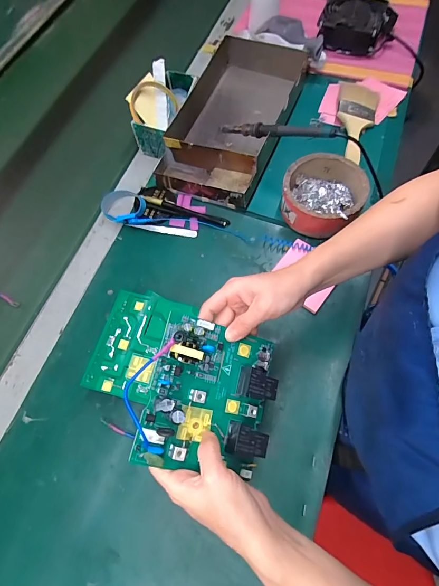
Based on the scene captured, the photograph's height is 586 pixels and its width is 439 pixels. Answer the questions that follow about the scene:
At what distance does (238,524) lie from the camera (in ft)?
0.81

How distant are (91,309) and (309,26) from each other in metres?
0.81

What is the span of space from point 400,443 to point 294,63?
66.5 cm

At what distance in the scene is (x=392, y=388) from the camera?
22.9 cm

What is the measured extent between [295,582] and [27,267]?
546 millimetres

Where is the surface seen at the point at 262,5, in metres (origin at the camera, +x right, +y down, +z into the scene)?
(0.088, -0.589, 0.696)

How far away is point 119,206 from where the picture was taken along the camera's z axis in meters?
0.58

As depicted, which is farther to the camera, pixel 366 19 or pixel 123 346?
pixel 366 19

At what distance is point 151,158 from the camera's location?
60.7 centimetres

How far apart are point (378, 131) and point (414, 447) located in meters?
0.59

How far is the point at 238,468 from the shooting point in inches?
12.27

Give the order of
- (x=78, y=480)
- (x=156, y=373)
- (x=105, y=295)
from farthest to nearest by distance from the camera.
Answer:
(x=105, y=295) → (x=78, y=480) → (x=156, y=373)

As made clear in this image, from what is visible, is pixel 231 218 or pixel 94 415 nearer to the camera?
pixel 94 415

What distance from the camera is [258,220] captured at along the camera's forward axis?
55.0 cm

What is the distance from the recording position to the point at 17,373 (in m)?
0.47

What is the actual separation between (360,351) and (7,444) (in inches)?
17.17

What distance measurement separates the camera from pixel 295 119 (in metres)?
0.70

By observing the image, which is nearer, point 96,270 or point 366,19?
point 96,270

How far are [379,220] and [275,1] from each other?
2.079ft

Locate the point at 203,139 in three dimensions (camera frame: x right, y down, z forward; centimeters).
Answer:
(-3.0, -28.2, 62.5)

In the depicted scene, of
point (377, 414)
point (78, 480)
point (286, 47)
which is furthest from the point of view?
point (286, 47)

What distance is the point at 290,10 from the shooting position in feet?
2.59

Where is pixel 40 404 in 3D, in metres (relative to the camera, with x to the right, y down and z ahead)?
(-0.236, 0.147, 0.448)
